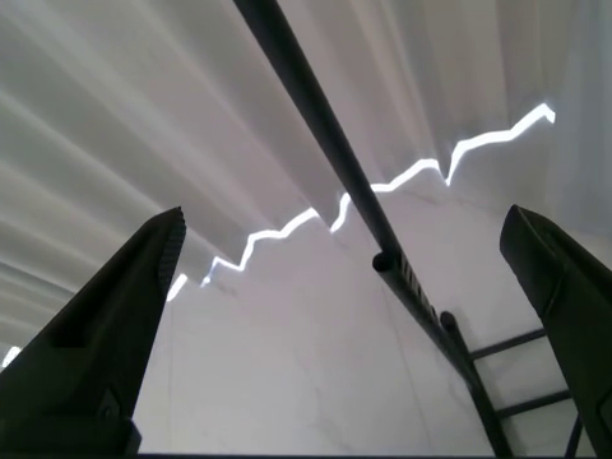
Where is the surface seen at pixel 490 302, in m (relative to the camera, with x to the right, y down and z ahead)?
(0.487, 0.194, 1.076)

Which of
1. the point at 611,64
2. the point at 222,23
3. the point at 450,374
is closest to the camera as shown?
the point at 611,64

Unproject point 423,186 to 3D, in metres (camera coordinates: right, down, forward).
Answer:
(0.381, -0.136, 1.325)

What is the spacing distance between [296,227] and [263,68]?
2.016 feet

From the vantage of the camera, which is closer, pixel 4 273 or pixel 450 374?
pixel 450 374

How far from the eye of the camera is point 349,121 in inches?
45.60

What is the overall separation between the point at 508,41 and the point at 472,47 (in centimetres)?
9.7

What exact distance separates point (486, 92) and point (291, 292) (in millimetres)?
844

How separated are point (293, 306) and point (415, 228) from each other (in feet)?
1.487

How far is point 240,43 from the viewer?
0.921m

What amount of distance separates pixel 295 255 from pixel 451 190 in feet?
1.806

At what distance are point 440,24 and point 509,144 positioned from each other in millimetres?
483

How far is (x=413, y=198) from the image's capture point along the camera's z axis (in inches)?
52.05

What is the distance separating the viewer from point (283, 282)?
1.381 metres

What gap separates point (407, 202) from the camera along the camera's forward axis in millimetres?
1324

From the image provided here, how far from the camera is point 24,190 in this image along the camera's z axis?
1.089 m

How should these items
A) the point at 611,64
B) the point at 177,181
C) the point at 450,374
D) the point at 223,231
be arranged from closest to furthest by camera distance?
the point at 611,64, the point at 450,374, the point at 177,181, the point at 223,231

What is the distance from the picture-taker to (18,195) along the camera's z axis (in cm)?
110.1

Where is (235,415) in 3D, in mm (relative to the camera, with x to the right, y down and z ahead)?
(-211, 559, 1233)

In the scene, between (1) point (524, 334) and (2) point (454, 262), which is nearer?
(1) point (524, 334)

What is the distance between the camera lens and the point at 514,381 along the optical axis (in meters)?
0.965

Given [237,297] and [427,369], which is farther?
[237,297]

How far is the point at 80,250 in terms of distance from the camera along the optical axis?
1.326m
